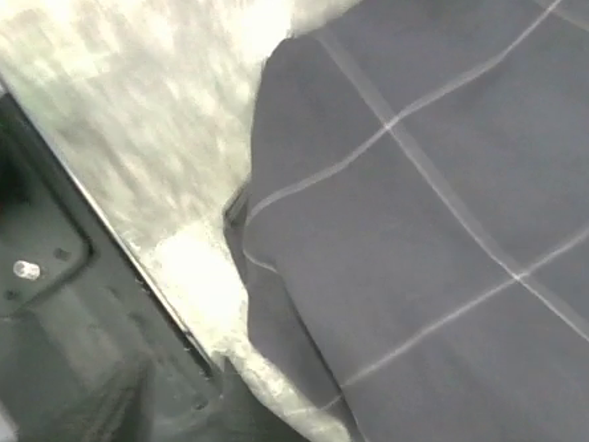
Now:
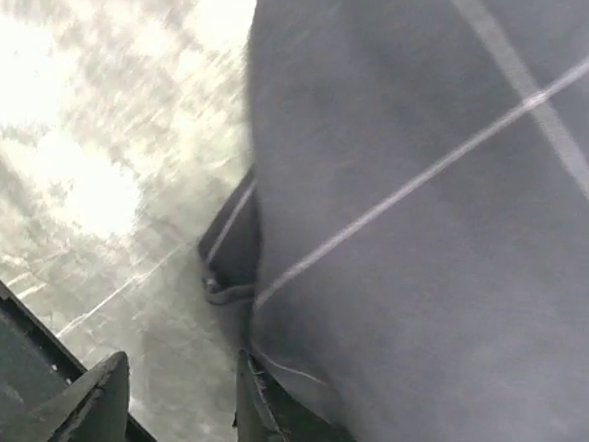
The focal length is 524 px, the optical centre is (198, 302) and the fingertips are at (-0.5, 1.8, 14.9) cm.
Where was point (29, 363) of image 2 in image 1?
[124, 278]
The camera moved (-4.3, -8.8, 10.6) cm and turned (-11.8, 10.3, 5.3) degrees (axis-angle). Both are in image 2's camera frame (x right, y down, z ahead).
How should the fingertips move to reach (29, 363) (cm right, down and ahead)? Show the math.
Match in image 1: (124, 278)
Lens distortion: small
Corrected for the turn = (124, 278) rotated by (11.8, -10.3, -5.3) degrees = (13, 176)
Shift in y = 176 - 363 = -187 px
Pixels from centre = 176 - 302 = -126 px
Depth = (focal length * move down - pixels from centre * move ahead) / shift = (524 * (-8.8) - (-126) * 10.6) / (-187) = (-4611.2 - (-1335.6)) / (-187) = -3275.6 / (-187) = 17.5 cm
Right of the camera = (x - centre x) * depth / focal length = (29 - 198) * 17.5 / 524 = -5.6 cm
Down from the camera = (y - centre y) * depth / focal length = (363 - 302) * 17.5 / 524 = 2.0 cm
Offset = (right, down, depth) - fingertips = (-5.6, 2.0, 17.5) - (-0.5, 1.8, 14.9) = (-5.1, 0.2, 2.6) cm
Would the fingertips close on that exact spot? no
